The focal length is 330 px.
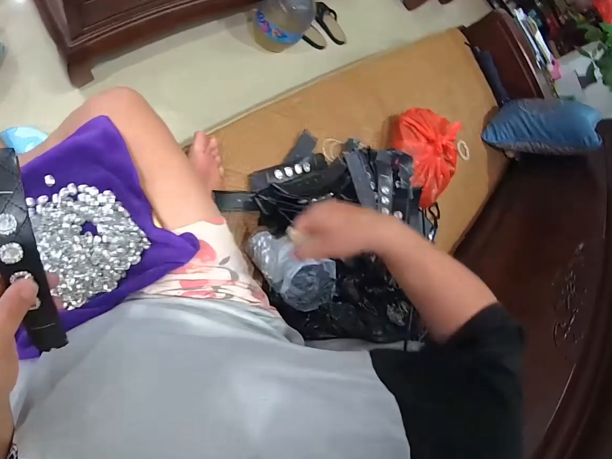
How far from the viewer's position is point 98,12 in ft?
1.817

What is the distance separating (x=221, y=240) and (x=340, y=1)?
1523 mm

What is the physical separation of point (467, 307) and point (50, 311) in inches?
15.02

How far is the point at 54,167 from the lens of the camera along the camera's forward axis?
279 mm

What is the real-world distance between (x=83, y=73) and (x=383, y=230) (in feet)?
3.220

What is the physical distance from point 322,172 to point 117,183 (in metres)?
0.413

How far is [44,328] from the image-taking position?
18.1 centimetres

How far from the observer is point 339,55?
132.3cm

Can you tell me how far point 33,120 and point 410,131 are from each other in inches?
43.71

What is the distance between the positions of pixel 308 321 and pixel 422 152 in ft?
1.469

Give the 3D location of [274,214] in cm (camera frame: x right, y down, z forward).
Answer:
(-5.5, -2.7, 56.6)

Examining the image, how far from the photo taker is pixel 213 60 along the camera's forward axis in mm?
1022

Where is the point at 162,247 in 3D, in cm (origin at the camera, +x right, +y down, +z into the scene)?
(-15.6, 2.2, 33.3)

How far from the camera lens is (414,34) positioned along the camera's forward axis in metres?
1.715

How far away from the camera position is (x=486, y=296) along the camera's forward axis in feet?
1.038

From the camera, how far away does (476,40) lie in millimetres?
1075

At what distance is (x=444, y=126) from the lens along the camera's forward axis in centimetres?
72.0

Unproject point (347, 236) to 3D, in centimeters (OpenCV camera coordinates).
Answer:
(4.7, 0.8, 36.8)

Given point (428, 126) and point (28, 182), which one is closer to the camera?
point (28, 182)
